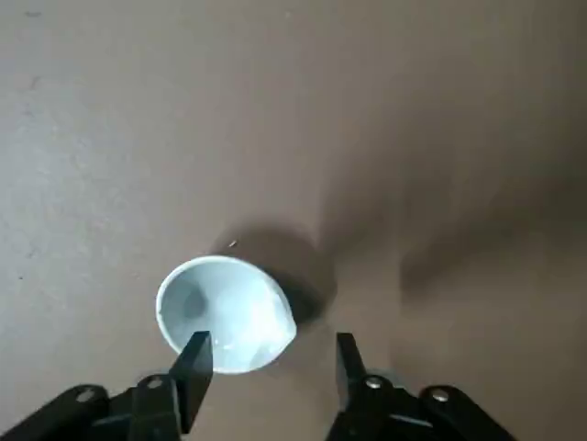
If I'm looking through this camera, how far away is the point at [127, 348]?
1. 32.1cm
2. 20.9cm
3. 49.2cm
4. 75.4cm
2
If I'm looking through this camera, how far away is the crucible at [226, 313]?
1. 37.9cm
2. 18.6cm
2
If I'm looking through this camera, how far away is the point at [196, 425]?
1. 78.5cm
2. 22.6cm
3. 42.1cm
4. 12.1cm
2
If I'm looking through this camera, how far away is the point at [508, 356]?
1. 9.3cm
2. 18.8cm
2
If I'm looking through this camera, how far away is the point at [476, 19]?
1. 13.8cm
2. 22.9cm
1
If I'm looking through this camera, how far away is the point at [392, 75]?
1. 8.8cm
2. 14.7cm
2
